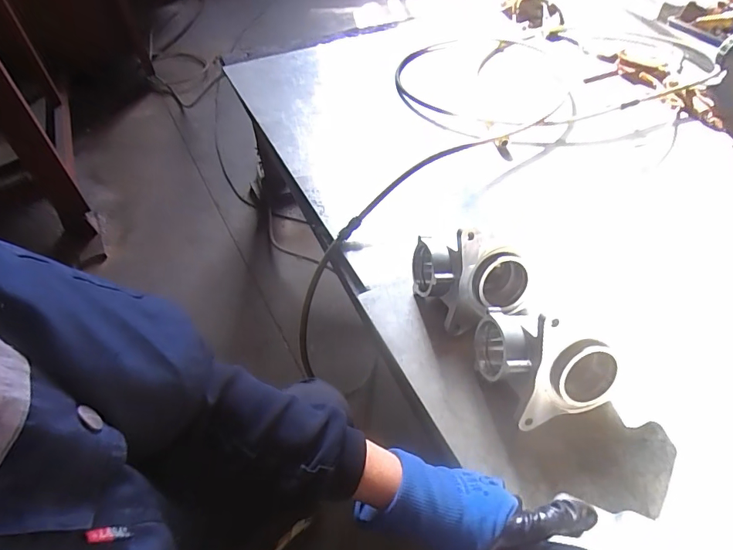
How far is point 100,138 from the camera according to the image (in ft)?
5.895

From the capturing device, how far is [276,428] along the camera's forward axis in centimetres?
34.3

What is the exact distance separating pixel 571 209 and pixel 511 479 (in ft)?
1.713

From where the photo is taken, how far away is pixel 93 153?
5.915ft

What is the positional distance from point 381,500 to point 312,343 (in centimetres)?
75.9

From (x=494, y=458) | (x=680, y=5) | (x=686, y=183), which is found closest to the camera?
(x=494, y=458)

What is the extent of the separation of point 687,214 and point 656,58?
437 millimetres

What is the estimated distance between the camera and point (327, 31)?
235.1 centimetres

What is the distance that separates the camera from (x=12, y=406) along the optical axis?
0.622 ft

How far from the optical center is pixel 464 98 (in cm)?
109.8

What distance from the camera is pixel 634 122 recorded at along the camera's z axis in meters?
0.869

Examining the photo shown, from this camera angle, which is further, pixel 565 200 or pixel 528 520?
pixel 565 200

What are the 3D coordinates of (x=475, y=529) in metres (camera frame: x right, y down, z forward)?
(0.088, 0.207, 0.365)

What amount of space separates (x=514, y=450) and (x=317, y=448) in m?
0.245

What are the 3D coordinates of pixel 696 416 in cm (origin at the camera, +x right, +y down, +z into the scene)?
(52.6, 22.6, 71.7)

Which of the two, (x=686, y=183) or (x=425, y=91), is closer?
(x=686, y=183)

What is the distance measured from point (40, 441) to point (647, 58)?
4.055 feet

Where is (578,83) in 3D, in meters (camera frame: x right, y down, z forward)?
(0.472, -0.426, 1.002)

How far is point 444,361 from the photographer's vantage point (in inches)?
22.04

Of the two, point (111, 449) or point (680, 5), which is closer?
point (111, 449)

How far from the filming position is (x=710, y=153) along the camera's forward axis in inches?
32.50

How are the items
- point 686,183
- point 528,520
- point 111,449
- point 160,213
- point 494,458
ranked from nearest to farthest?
point 111,449, point 528,520, point 494,458, point 686,183, point 160,213

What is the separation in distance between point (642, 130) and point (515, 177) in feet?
1.030
